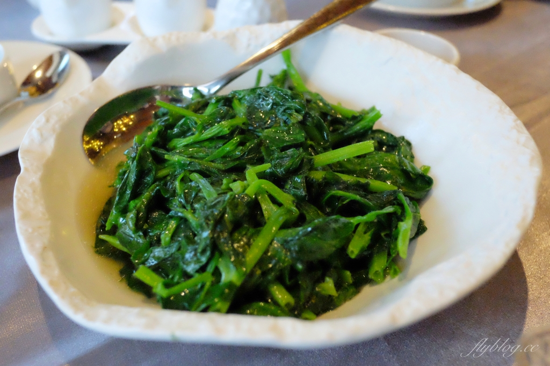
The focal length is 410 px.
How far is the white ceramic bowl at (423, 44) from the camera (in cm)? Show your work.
Endpoints: (377, 30), (458, 63)
Physical size ≈ 8.5 cm
Size in the image = √((458 - 377)² + (63 - 30)²) = 87 px
Depth = focal length · physical size / size in the image = 410 · 8.5 / 87 = 40.1 cm
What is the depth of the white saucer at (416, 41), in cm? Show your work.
Endpoints: (377, 30), (458, 63)
Physical size ≈ 8.5 cm
Size in the image = √((458 - 377)² + (63 - 30)²) = 87 px
Depth = focal length · physical size / size in the image = 410 · 8.5 / 87 = 40.1 cm
